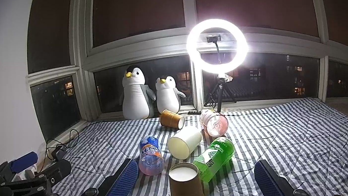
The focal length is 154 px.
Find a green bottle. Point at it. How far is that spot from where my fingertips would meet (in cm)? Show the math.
Where the fingertips would meet: at (196, 159), depth ≈ 12.9 cm
Green bottle: at (215, 159), depth ≈ 34.8 cm
Ahead = object depth - fingertip depth = 34.8 - 12.9 = 21.9 cm
Right of the fingertips ≈ 4.7 cm
Down from the fingertips ≈ 6.2 cm
Straight-line distance = √(ahead² + right² + down²) = √(21.9² + 4.7² + 6.2²) = 23.2 cm
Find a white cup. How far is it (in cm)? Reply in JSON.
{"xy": [184, 142], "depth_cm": 41.7}
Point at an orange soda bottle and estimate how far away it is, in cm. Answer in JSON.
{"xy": [151, 156], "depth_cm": 36.6}
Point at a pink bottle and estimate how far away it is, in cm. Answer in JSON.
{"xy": [214, 125], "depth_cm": 52.7}
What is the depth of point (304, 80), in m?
0.84
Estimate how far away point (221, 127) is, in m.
0.53
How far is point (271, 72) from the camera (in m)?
0.83
